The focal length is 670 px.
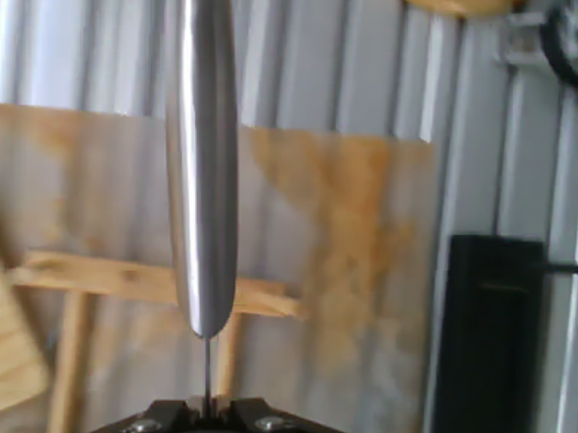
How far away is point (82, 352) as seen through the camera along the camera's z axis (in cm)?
39.8

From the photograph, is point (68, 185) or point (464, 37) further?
point (464, 37)

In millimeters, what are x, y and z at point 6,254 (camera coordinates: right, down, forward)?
(-169, 23, 387)

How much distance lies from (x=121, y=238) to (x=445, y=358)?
0.227 meters

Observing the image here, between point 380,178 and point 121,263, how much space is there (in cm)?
17.8

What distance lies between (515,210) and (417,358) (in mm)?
121

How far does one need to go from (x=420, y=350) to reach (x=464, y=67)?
193 millimetres

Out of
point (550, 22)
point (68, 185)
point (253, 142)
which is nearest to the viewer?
point (68, 185)

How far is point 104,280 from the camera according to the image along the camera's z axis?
39.1 centimetres

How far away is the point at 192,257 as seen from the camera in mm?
149

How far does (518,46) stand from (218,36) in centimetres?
37.5

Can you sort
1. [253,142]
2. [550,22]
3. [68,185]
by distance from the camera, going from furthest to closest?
1. [550,22]
2. [253,142]
3. [68,185]

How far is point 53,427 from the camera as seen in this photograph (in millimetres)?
391

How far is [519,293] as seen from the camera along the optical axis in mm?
455

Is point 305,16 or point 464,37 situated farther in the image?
point 464,37

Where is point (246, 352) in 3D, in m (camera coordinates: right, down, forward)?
(-0.027, 0.087, 0.426)

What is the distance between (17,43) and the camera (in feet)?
1.286

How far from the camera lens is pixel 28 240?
391 millimetres

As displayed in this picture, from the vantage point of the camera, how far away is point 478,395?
449 millimetres

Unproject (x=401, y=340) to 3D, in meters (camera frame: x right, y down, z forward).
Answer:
(0.074, 0.083, 0.453)

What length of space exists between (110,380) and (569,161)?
0.344 meters

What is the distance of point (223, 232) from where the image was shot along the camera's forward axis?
14.9 cm

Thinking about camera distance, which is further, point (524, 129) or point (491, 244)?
point (524, 129)
